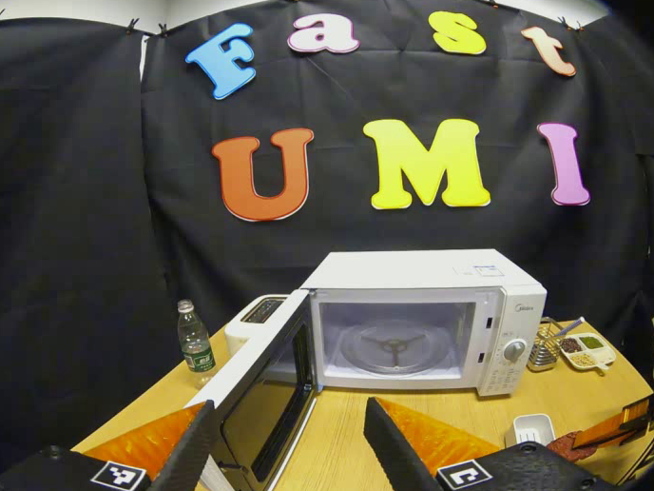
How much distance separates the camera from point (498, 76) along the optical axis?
68.5 cm

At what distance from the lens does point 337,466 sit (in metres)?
0.321

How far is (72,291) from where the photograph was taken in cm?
60.9

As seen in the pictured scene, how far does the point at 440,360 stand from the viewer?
0.518 meters

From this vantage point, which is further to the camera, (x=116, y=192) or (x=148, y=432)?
(x=116, y=192)

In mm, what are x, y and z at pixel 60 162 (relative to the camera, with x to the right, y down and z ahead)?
(-713, -287, 562)

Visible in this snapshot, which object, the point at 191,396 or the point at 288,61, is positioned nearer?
the point at 191,396

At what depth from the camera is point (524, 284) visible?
0.391 metres

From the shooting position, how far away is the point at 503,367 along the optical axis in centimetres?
40.3

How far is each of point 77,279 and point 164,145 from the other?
1.695 ft

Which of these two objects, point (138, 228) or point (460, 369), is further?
point (138, 228)

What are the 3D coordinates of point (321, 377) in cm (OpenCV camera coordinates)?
(-0.6, 27.6, 51.5)

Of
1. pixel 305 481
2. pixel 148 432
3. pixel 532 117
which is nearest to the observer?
pixel 148 432

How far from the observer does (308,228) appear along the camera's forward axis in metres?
0.828

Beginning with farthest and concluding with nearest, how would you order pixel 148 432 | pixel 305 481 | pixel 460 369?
pixel 460 369, pixel 305 481, pixel 148 432

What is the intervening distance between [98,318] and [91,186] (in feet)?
1.409

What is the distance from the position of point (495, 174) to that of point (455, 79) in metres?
0.340

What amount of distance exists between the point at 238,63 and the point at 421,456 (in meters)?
1.061

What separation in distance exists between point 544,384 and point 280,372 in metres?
0.515

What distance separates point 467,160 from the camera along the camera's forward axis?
753 millimetres

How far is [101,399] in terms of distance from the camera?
0.630m

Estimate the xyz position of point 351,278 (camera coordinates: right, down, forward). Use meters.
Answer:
(0.040, 0.061, 0.494)

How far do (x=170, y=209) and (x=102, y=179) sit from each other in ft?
0.792
